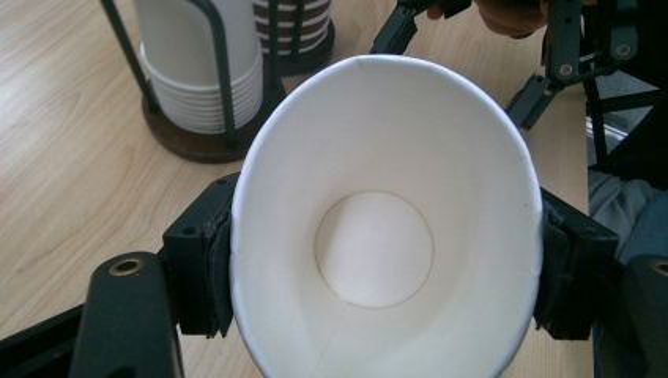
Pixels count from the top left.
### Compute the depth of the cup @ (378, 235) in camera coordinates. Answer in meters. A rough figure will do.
0.13

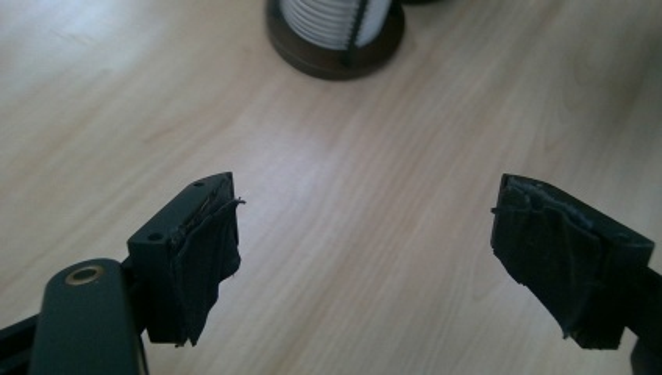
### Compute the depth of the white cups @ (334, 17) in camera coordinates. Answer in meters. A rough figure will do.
0.21

